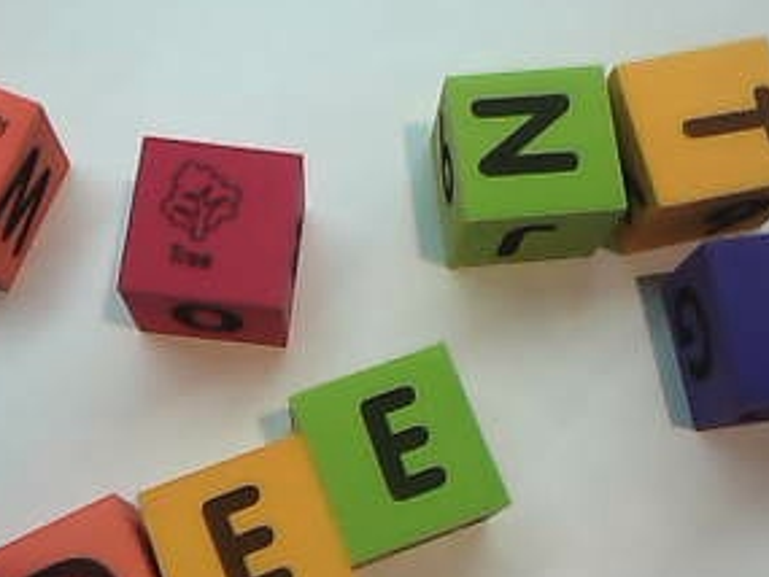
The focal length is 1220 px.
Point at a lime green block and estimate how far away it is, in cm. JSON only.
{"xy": [395, 435], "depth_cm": 35.2}
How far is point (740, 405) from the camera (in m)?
0.36
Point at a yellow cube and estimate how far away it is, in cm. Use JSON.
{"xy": [244, 529], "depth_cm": 34.3}
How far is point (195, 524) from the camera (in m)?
0.34
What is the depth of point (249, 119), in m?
0.44
